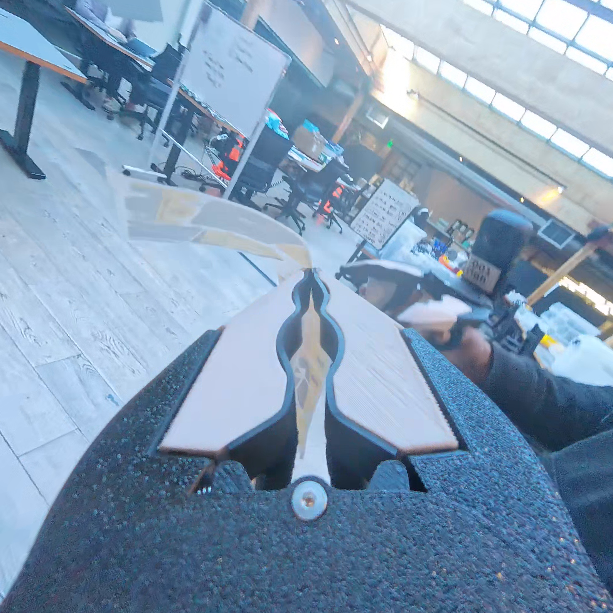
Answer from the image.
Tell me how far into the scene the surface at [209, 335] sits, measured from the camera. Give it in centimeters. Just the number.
9.6
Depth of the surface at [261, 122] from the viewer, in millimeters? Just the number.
2288
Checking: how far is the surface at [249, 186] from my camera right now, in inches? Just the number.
138.4
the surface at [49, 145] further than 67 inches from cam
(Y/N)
Y
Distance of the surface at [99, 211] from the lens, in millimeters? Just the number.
2189
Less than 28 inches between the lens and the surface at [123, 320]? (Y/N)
N
